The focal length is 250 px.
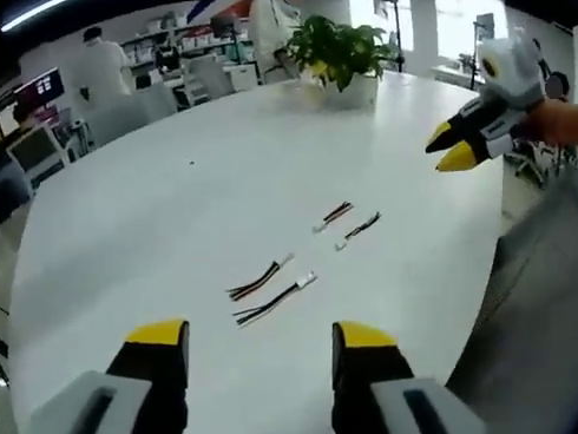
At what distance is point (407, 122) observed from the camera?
65.4 centimetres

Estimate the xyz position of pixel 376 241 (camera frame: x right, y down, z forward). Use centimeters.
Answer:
(11.6, 3.2, 31.3)

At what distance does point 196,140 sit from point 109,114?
2.511ft

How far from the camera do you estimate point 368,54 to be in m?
0.617

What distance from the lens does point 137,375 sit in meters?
0.058

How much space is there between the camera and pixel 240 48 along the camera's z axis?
378.3cm

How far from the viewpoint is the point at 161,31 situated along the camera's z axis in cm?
390.3

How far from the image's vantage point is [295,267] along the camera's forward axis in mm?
293

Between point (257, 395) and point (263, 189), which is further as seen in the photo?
point (263, 189)

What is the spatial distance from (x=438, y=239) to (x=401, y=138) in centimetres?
35.7

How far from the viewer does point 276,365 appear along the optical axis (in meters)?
0.202

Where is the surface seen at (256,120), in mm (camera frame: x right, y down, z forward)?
(-100, -305, 746)

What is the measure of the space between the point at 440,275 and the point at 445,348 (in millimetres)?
95

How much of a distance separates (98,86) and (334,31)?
2519 millimetres

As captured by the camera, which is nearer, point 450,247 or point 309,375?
point 309,375

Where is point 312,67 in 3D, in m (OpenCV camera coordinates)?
(0.080, -0.459, 0.671)

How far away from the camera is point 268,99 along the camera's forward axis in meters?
0.969

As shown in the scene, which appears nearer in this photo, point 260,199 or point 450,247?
point 450,247

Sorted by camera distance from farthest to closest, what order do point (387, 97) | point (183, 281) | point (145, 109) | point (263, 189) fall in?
1. point (145, 109)
2. point (387, 97)
3. point (263, 189)
4. point (183, 281)

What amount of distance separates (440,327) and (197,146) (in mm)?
660

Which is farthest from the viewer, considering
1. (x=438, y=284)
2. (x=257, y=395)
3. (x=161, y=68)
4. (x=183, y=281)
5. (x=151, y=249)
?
(x=161, y=68)

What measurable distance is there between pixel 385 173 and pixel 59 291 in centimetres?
61.0

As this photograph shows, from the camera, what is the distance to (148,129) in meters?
0.886
